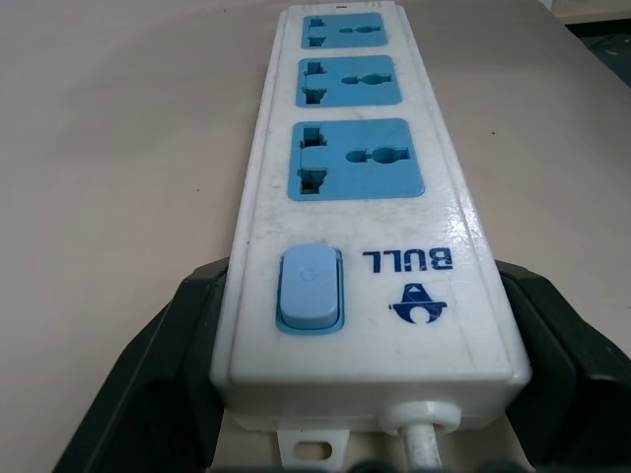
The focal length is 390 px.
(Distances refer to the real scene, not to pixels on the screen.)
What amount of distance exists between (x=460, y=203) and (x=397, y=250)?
21 millimetres

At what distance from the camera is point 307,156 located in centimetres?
10.0

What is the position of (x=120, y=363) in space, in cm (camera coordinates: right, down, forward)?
(-3.2, 2.1, 6.3)

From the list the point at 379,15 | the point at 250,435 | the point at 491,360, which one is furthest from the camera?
the point at 379,15

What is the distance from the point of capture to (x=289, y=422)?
0.077 meters

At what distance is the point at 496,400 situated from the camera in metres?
0.069

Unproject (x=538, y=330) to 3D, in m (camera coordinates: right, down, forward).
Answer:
(0.038, 0.016, 0.066)

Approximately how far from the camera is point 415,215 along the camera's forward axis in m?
0.085

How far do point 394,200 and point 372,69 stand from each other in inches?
2.37

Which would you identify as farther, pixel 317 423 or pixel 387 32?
pixel 387 32

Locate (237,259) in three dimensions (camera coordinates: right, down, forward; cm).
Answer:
(-1.6, 0.4, 8.1)

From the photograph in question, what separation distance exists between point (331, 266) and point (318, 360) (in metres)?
0.018

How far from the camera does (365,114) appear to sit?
111 millimetres

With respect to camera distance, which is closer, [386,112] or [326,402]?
[326,402]

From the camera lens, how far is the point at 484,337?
0.067m

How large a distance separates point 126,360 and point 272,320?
25 millimetres

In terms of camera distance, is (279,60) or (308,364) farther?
(279,60)

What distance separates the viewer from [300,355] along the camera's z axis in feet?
0.219

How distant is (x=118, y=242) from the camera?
13.3 cm

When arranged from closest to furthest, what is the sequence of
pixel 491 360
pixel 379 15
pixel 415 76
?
pixel 491 360
pixel 415 76
pixel 379 15

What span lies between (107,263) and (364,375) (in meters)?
0.101

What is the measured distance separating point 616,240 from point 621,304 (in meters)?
0.024

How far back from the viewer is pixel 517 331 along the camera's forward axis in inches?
2.68
